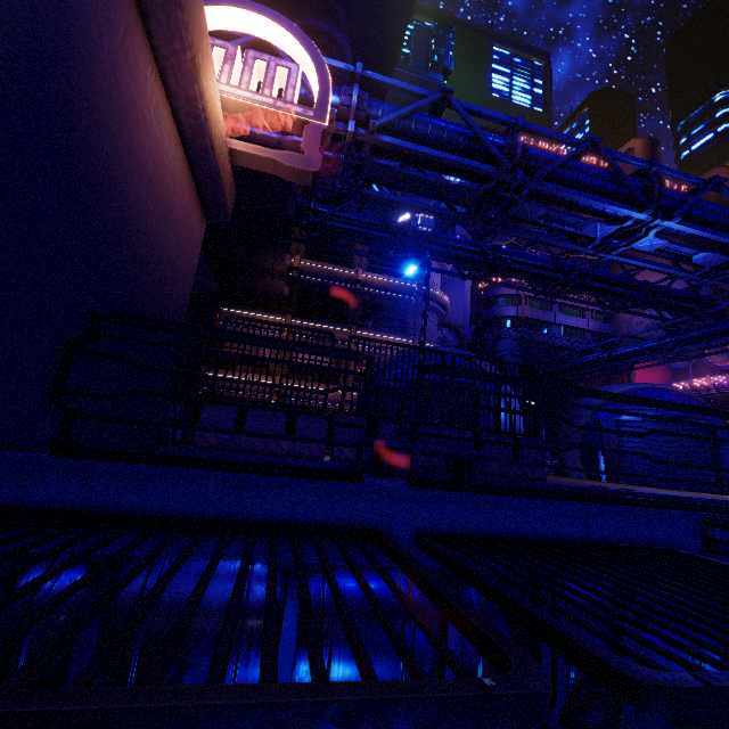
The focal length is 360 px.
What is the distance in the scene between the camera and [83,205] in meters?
3.51

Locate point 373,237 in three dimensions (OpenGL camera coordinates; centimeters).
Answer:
(46, 678, -1947)

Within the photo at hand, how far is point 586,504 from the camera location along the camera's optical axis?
379 cm

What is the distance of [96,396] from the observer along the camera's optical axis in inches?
123

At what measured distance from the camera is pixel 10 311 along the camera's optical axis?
2.82 m

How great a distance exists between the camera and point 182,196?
6.11 meters

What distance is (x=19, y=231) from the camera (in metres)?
2.79

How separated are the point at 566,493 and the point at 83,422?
5.41 meters

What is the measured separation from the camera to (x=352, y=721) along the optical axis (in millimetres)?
1013

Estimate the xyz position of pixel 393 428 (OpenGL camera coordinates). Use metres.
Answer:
(0.64, -1.41, -7.97)

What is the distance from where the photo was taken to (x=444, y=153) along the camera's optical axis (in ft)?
33.3

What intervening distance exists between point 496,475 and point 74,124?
28.8 ft

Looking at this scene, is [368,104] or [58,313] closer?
[58,313]

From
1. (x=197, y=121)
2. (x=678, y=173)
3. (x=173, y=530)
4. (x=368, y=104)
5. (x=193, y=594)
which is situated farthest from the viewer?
(x=678, y=173)

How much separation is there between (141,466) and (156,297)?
142 inches

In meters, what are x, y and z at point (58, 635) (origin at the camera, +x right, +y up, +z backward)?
(-1.03, -0.91, -1.22)

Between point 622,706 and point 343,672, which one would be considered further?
point 622,706

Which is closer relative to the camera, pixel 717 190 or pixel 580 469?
pixel 580 469

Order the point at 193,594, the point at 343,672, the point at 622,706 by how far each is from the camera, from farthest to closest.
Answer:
the point at 622,706, the point at 343,672, the point at 193,594

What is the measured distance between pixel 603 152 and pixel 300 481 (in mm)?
13713

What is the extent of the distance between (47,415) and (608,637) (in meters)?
4.55

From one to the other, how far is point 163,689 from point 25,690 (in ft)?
1.07

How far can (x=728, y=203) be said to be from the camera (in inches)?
2003
